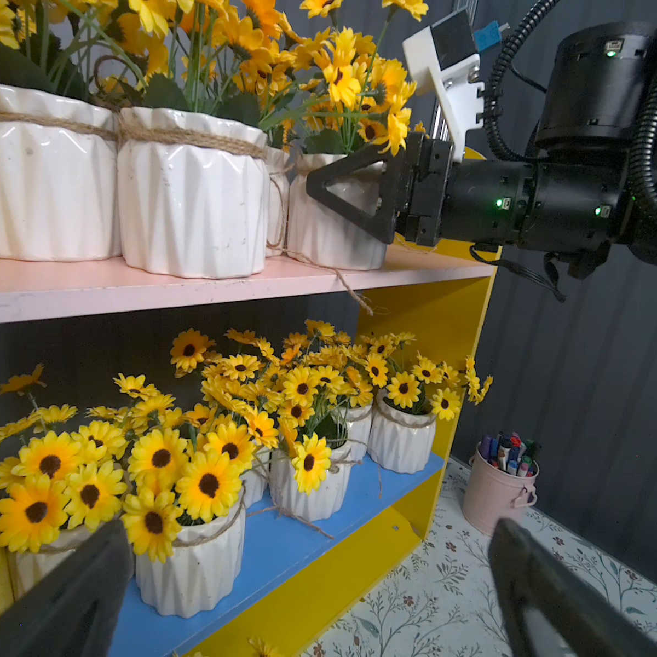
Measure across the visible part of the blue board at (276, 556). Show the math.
Physical size: about 7.0 cm
Edge pixels: (254, 516), (288, 579)
Apparent size = sqrt((288 - 254)^2 + (579 - 516)^2) = 72 px
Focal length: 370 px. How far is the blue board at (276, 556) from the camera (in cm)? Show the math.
Depth = focal length * physical size / apparent size = 370 * 7.0 / 72 = 36.0 cm
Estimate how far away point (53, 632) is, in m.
0.068
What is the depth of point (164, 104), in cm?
19.7
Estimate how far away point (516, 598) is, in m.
0.083
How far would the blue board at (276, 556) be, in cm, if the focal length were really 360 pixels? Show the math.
Depth = focal length * physical size / apparent size = 360 * 7.0 / 72 = 35.0 cm
